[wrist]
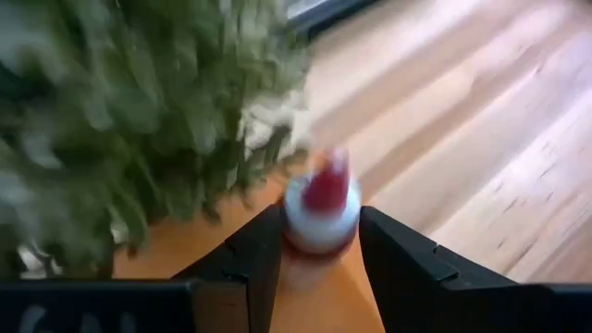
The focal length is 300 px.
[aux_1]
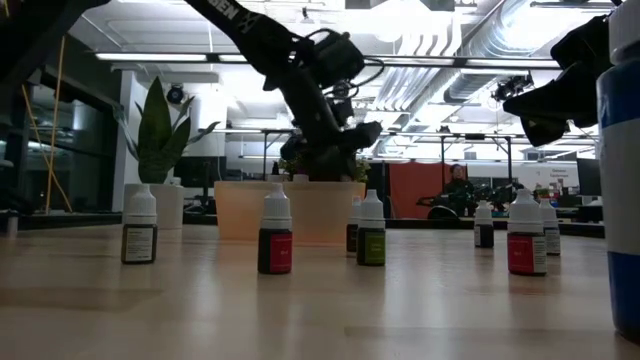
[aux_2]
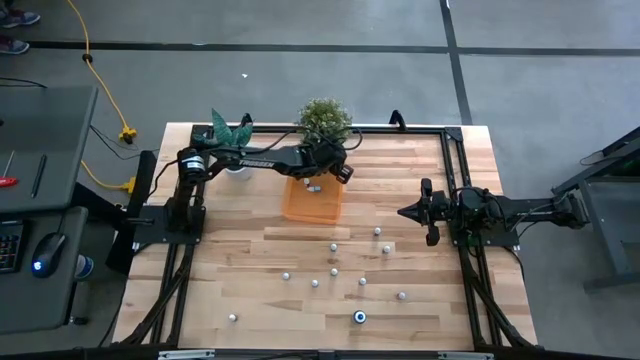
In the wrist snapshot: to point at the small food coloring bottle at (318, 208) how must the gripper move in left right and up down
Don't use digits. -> zero centimetres left and one centimetre up
